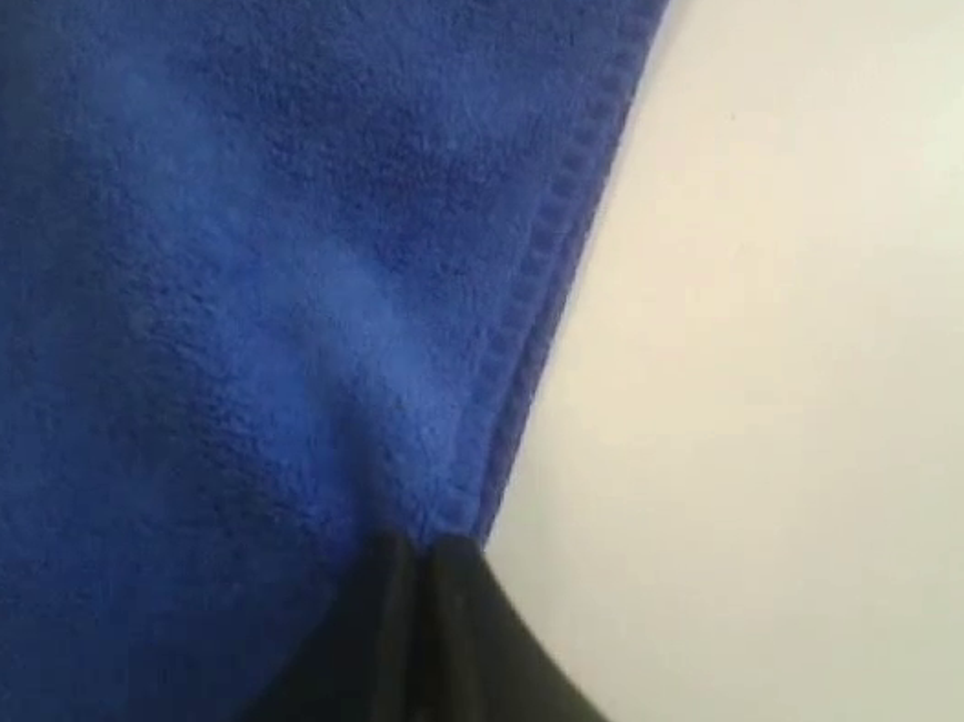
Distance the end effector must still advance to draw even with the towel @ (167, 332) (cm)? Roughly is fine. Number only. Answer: 3
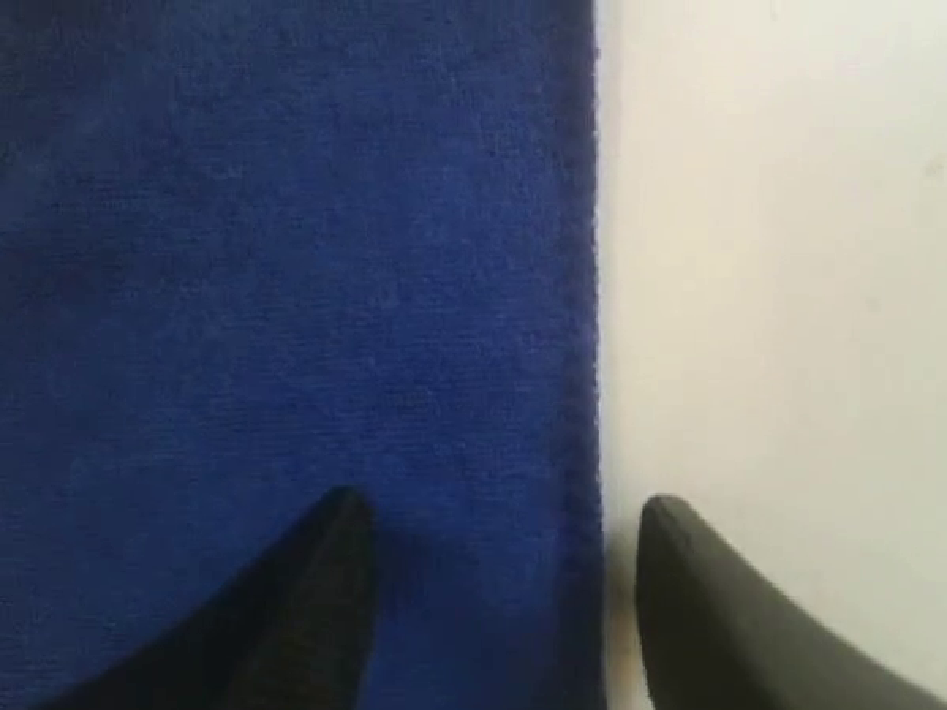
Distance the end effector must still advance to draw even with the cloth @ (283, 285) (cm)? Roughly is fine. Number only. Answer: 2
